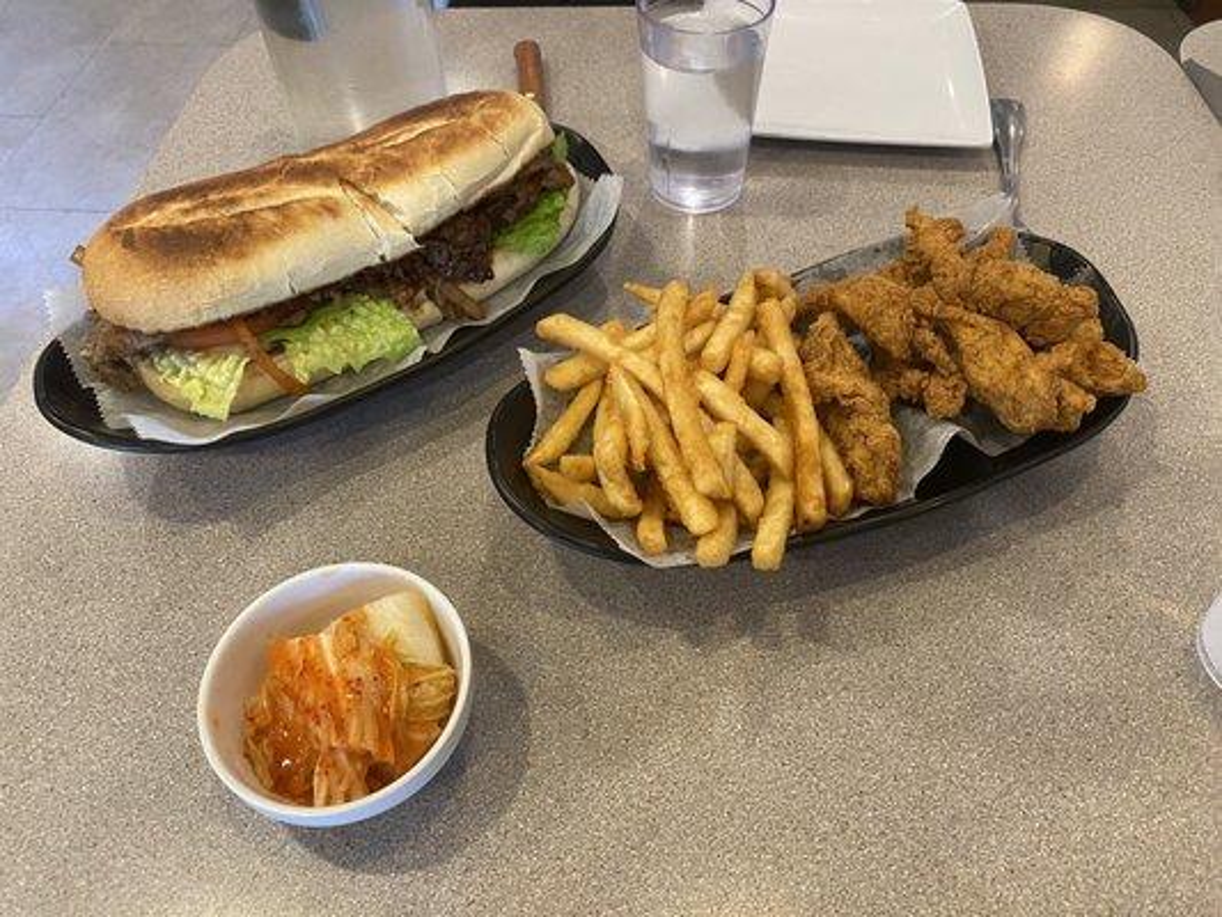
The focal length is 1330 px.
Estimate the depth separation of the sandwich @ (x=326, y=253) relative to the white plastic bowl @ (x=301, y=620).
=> 0.120 metres
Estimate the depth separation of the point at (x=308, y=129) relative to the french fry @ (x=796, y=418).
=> 0.251 metres
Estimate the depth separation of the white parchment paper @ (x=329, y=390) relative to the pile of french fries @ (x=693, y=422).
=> 0.115 metres
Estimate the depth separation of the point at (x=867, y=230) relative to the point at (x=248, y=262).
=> 0.109 metres
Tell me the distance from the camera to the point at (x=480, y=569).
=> 0.592 metres
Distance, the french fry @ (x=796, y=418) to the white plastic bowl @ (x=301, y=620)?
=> 0.219 metres
